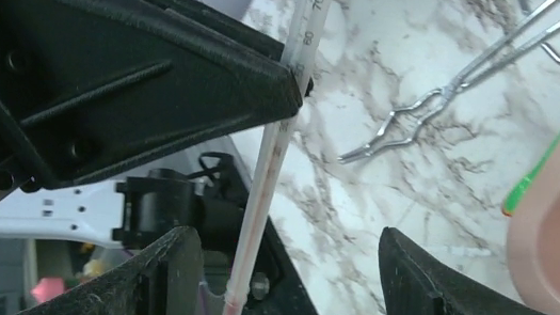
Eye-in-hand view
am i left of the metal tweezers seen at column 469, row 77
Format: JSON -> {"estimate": true}
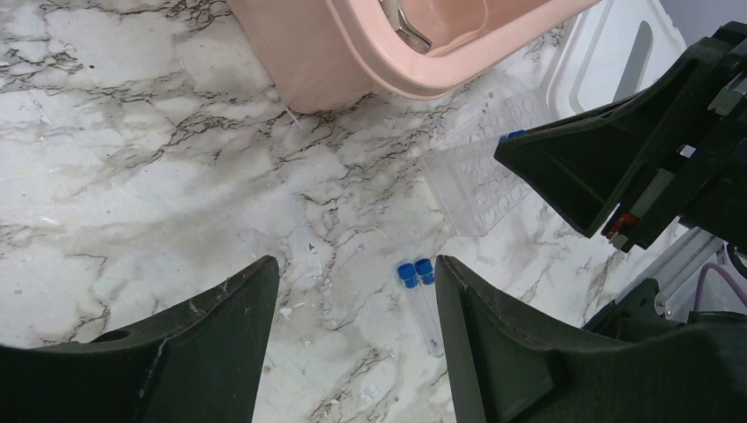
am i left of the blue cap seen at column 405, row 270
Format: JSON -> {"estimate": true}
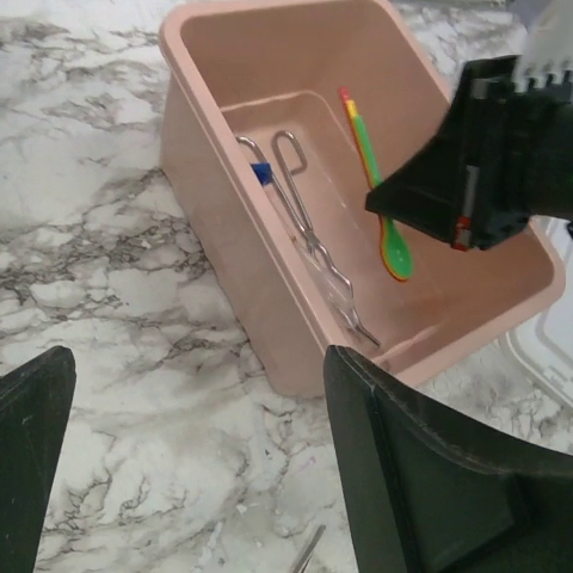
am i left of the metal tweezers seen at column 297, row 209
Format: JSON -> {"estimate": true}
